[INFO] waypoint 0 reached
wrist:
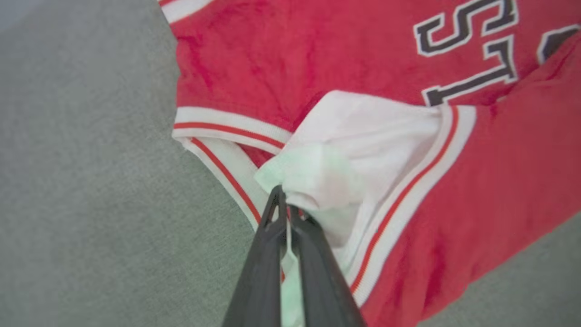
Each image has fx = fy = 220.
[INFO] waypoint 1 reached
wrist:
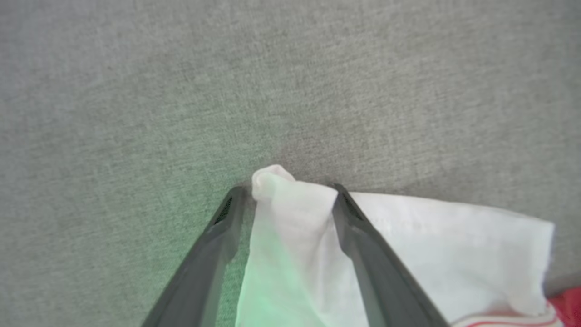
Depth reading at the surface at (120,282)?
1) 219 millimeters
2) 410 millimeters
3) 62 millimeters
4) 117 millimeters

4

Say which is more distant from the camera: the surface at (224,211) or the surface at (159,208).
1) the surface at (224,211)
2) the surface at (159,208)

2

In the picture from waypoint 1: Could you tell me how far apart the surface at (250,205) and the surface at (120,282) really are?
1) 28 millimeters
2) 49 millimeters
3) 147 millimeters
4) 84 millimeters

4

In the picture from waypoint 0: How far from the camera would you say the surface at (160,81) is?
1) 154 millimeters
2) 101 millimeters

1

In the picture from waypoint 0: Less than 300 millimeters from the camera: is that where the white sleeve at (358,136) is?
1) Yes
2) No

1

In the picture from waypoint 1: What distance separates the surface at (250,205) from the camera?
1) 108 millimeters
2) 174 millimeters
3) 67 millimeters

1

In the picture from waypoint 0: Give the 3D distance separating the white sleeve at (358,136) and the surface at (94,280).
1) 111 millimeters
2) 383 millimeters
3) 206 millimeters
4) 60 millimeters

3

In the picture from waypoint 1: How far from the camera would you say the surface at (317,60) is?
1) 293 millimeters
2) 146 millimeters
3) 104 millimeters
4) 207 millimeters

3

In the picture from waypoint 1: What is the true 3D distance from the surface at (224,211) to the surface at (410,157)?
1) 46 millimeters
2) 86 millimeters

2

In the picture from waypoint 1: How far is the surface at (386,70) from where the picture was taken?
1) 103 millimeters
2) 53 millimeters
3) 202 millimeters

1

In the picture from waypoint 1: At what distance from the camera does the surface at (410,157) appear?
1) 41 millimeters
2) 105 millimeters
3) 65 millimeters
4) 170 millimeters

2

